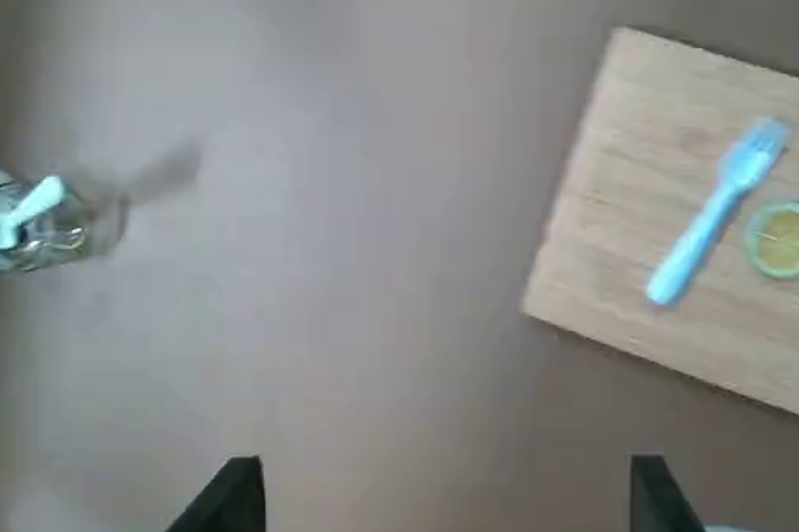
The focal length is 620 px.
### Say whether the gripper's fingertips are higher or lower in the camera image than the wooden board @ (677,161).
lower

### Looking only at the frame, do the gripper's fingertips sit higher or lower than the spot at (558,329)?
lower

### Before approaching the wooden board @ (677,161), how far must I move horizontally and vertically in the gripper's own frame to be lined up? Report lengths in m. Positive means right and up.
+0.156, +0.080

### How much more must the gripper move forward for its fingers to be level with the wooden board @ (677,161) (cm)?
33.8

